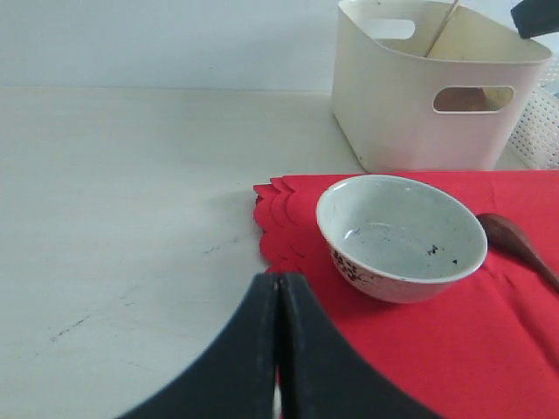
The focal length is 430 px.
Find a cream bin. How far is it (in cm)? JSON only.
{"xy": [419, 122], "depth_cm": 41.7}
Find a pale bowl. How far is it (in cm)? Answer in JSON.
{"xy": [401, 236], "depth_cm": 39.6}
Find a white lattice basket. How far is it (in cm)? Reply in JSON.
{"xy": [541, 131], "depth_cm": 50.0}
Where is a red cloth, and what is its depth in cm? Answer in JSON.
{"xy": [454, 350], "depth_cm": 30.3}
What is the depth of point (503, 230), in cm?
38.4
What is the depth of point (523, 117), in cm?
53.0
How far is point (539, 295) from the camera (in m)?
0.344
